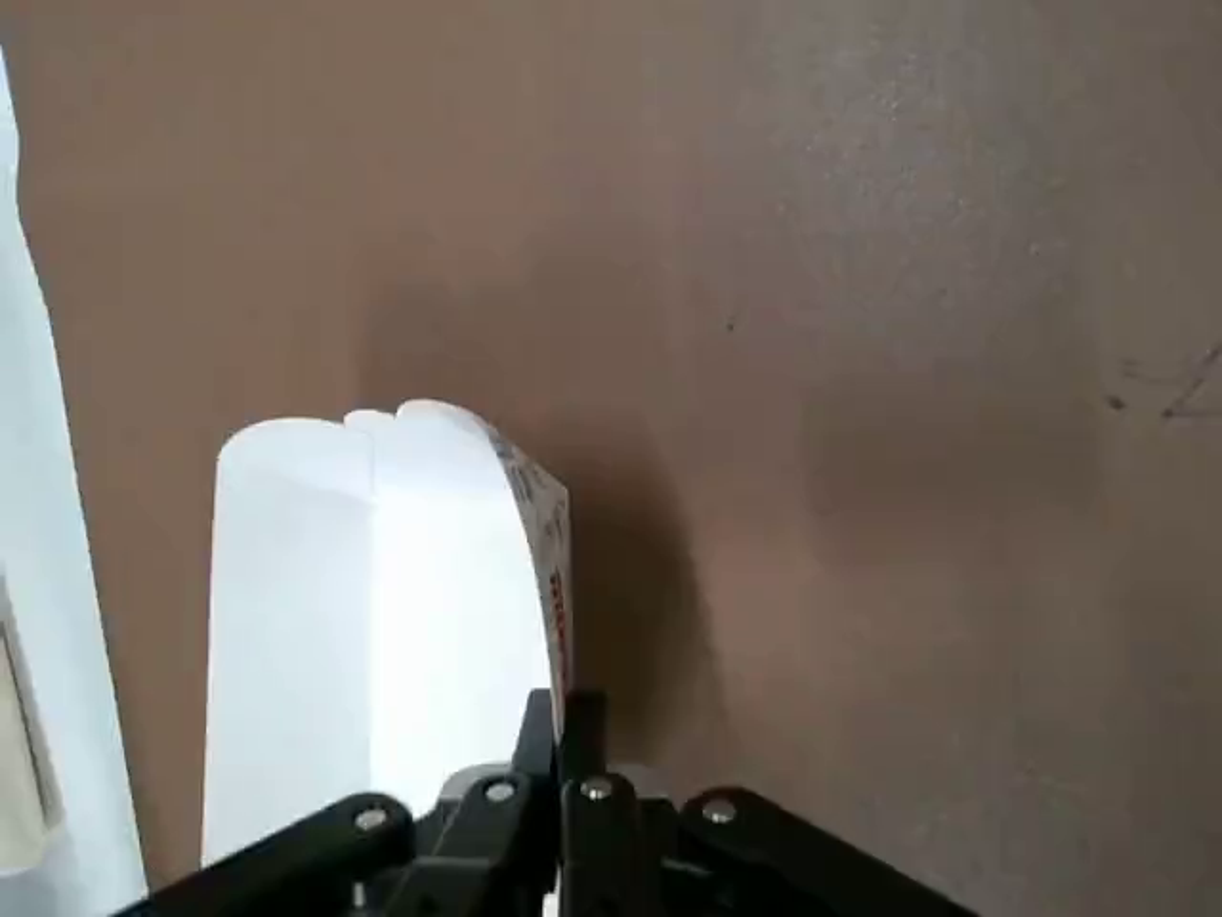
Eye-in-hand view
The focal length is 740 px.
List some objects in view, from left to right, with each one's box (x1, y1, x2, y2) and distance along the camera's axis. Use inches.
- white paper sheet: [0, 57, 147, 917], 14.1 in
- beige plastic object: [202, 401, 573, 864], 8.2 in

